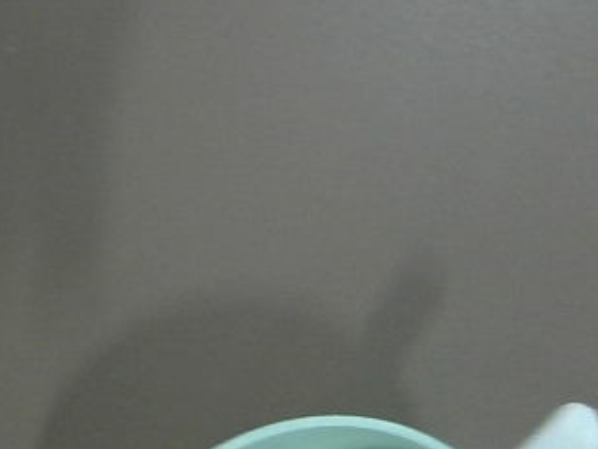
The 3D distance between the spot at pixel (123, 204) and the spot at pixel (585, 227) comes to 162 mm.
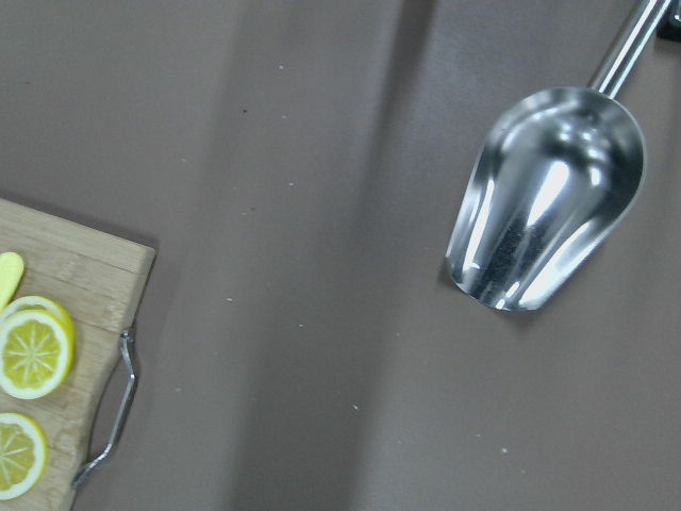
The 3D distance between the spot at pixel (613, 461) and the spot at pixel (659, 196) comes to 183 mm.
